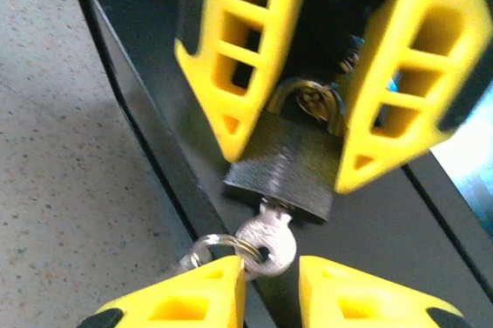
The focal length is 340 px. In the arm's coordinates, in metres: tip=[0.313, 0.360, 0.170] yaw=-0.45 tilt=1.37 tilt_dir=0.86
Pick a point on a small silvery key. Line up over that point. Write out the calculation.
Small silvery key: pixel (269, 244)
Going straight down, the gripper lands at: (272, 272)
Error right in the image ≈ -0.002 m
Error up in the image ≈ 0.007 m
Image right, in the arm's axes = (cos(yaw), sin(yaw)) = (cos(-0.45), sin(-0.45)) = (0.900, -0.435)
Image up, in the arm's axes = (-sin(yaw), cos(yaw)) = (0.435, 0.900)
Move = error right · image right + error up · image up = -0.002 · (0.900, -0.435) + 0.007 · (0.435, 0.900) = (0.001, 0.007) m
Goal = tip + move = (0.313, 0.360) + (0.001, 0.007) = (0.314, 0.367) m
Distance to move = √(0.001² + 0.007²) = 0.007 m
Lined up before the move (within 0.02 m)? 0.007 < 0.02, so yes
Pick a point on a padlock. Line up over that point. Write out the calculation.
Padlock: pixel (288, 166)
Going straight down, the gripper lands at: (272, 272)
Error right in the image ≈ -0.009 m (as if seen from straight overhead; perspective puts the point's pixel right of the landing spot)
Error up in the image ≈ 0.025 m
Image right, in the arm's axes = (cos(yaw), sin(yaw)) = (cos(-0.45), sin(-0.45)) = (0.900, -0.435)
Image up, in the arm's axes = (-sin(yaw), cos(yaw)) = (0.435, 0.900)
Move = error right · image right + error up · image up = -0.009 · (0.900, -0.435) + 0.025 · (0.435, 0.900) = (0.003, 0.026) m
Goal = tip + move = (0.313, 0.360) + (0.003, 0.026) = (0.316, 0.386) m
Distance to move = √(0.003² + 0.026²) = 0.026 m
Lined up before the move (within 0.02 m)? 0.026 ≥ 0.02, so no
